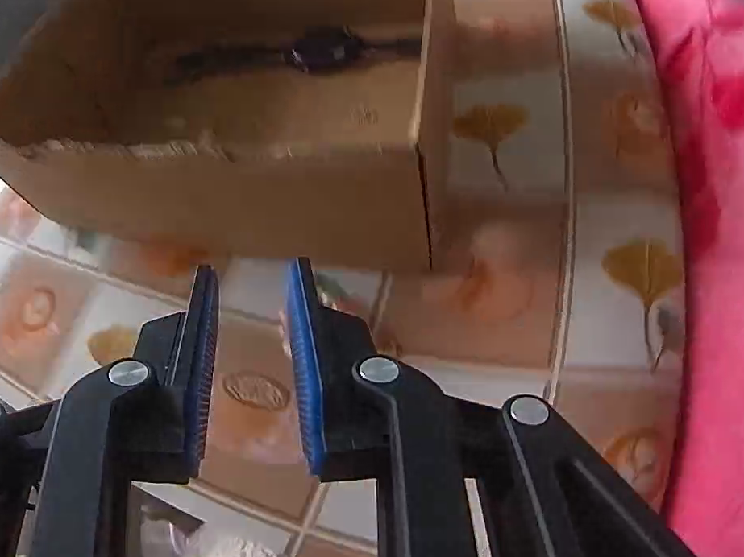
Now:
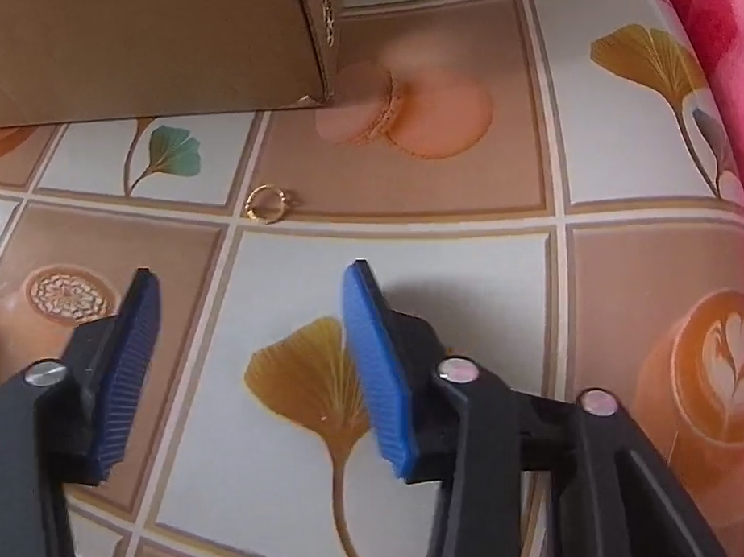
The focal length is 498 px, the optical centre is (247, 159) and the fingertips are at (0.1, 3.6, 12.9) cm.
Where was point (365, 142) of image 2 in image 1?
[450, 306]
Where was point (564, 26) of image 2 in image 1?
[591, 235]
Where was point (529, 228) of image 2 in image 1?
[537, 377]
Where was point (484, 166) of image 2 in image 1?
[518, 333]
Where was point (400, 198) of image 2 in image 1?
[464, 347]
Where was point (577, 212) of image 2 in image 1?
[566, 371]
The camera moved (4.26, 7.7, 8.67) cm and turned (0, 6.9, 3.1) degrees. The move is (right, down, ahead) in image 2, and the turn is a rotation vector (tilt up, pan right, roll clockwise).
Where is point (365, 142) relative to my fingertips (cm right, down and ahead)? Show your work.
Match in image 1: (450, 306)
Lens distortion: too large to triangulate
Depth by eye ≈ 15.6 cm
Right of the camera = (x − centre x) × depth ÷ focal length = (365 − 247) × 15.6 ÷ 498 = 3.7 cm
Down from the camera = (y − centre y) × depth ÷ focal length = (142 − 159) × 15.6 ÷ 498 = -0.5 cm
Offset = (right, down, depth) − fingertips = (3.7, -0.5, 15.6) − (0.1, 3.6, 12.9) = (3.6, -4.1, 2.7) cm
Between the fingers? no
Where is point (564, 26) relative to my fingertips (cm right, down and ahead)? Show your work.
Match in image 1: (591, 235)
Lens distortion: too large to triangulate
Depth by eye ≈ 14.4 cm
Right of the camera ≈ 11.1 cm
Down from the camera ≈ -4.6 cm
Offset = (right, down, depth) − fingertips = (11.1, -4.6, 14.4) − (0.1, 3.6, 12.9) = (11.0, -8.2, 1.5) cm
Between the fingers? no
